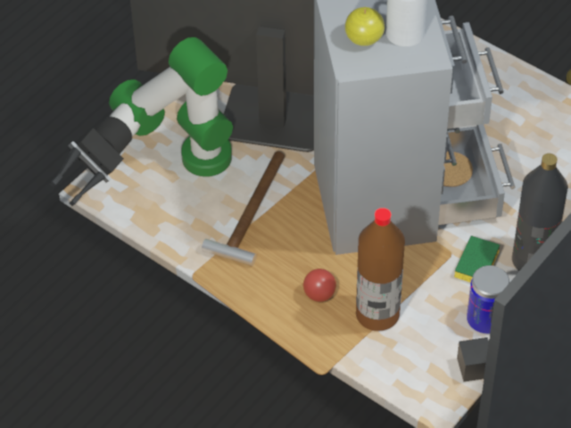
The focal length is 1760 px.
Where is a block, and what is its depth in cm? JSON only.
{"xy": [472, 358], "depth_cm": 333.9}
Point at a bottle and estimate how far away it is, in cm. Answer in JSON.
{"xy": [539, 209], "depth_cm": 336.9}
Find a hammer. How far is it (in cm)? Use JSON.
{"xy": [246, 218], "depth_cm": 360.0}
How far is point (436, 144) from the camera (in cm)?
335.1
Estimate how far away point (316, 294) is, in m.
3.45
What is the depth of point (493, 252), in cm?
353.8
